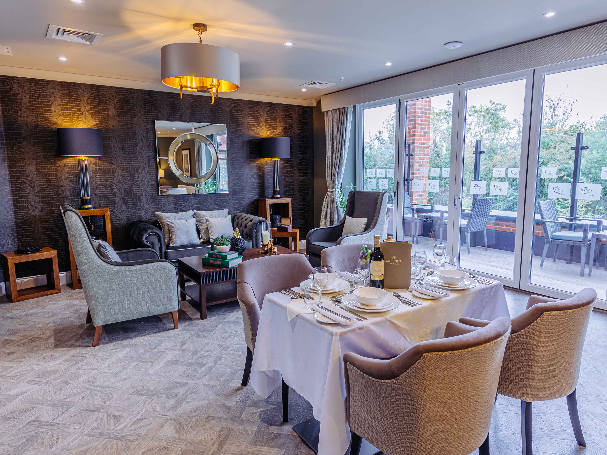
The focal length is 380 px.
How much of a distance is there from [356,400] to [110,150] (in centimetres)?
491

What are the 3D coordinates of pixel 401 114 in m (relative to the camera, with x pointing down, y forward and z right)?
(-1.59, 5.41, 1.37)

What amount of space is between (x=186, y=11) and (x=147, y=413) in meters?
2.90

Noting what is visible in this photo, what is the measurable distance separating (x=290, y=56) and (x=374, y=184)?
2582 mm

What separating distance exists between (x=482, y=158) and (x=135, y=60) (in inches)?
162

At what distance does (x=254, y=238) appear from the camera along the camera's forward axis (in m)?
5.27

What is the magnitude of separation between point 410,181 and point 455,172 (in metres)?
0.77

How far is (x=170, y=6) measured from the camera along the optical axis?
2.90 metres

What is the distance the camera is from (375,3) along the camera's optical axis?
9.64ft

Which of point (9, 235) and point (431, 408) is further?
point (9, 235)

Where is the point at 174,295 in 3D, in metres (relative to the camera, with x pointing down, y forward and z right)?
(0.61, 3.45, -1.16)

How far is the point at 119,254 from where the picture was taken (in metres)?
3.96

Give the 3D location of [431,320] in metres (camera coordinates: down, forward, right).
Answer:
(0.46, 1.91, 0.63)

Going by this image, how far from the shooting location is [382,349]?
1745 millimetres

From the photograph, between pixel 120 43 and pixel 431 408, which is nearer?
pixel 431 408

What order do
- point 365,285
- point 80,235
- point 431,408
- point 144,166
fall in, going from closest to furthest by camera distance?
point 431,408, point 365,285, point 80,235, point 144,166

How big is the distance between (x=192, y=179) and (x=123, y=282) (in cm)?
288

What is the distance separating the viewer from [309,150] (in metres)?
7.02

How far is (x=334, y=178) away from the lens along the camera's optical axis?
21.3ft

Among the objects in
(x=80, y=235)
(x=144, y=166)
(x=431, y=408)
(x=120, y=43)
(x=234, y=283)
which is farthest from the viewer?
(x=144, y=166)

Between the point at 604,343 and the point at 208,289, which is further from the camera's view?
the point at 208,289

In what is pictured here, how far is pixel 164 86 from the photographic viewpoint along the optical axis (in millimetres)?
5378

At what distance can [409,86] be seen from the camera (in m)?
5.11
